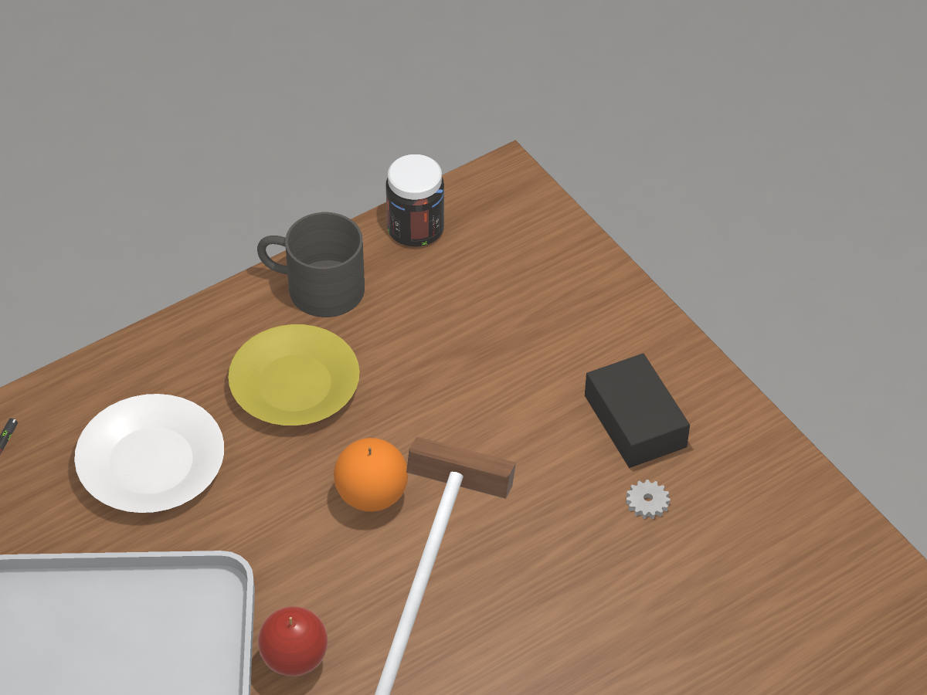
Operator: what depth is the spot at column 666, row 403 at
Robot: 7.7 ft.
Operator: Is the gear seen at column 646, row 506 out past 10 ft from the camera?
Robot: no
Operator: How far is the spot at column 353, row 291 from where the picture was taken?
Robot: About 8.1 ft.
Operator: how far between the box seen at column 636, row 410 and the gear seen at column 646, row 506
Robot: Close to 0.4 ft.
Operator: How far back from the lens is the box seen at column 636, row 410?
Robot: The box seen at column 636, row 410 sits about 7.7 ft away.
